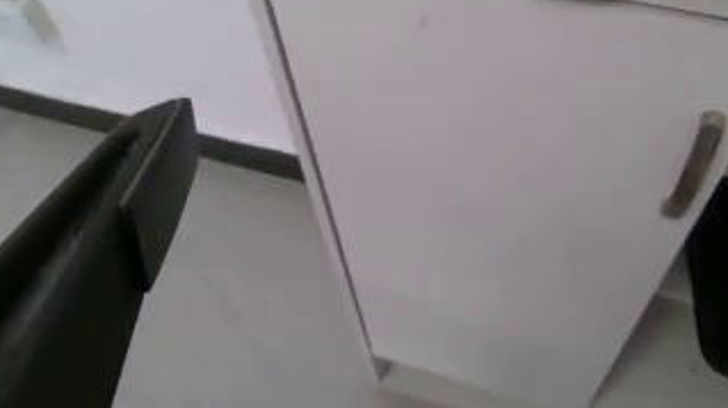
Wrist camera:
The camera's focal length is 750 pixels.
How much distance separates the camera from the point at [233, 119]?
About 1124mm

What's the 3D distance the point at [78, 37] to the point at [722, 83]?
About 945mm

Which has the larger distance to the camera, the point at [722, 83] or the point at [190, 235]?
The point at [190, 235]

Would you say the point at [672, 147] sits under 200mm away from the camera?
No

